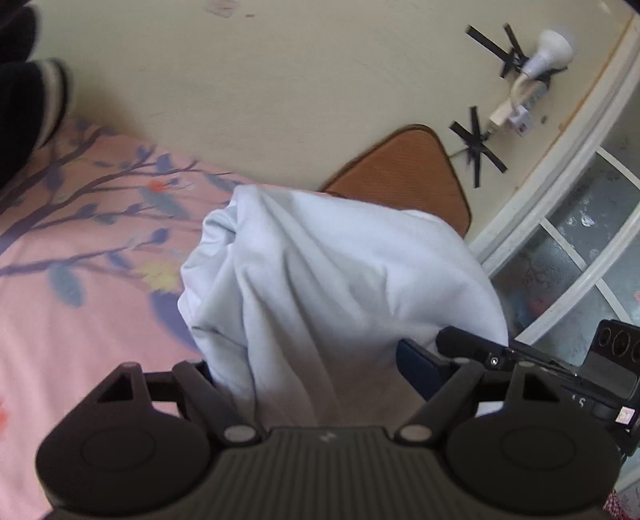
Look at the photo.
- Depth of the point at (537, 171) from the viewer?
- 23.6 inches
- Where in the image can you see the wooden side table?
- I can't tell, because I don't see any wooden side table.
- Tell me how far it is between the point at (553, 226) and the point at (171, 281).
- 32.3 inches
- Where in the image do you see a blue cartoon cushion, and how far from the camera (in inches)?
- I can't spot any blue cartoon cushion.
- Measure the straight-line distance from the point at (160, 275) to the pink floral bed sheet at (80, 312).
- 2.9 inches
